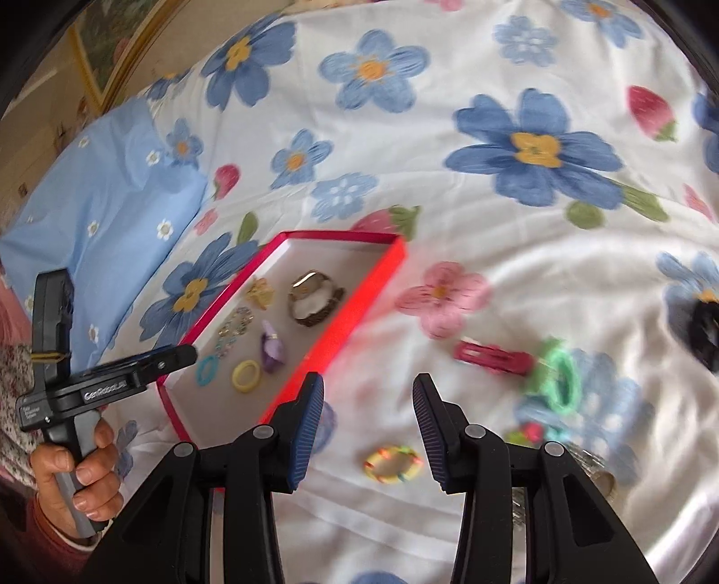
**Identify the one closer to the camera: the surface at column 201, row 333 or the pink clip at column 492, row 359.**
the pink clip at column 492, row 359

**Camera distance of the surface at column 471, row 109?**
roughly 338 mm

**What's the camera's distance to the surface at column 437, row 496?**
roughly 131 mm

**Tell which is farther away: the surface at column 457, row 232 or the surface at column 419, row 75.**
the surface at column 419, row 75

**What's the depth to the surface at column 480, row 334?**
roughly 198 mm

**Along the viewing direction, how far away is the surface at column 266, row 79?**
roughly 375 mm

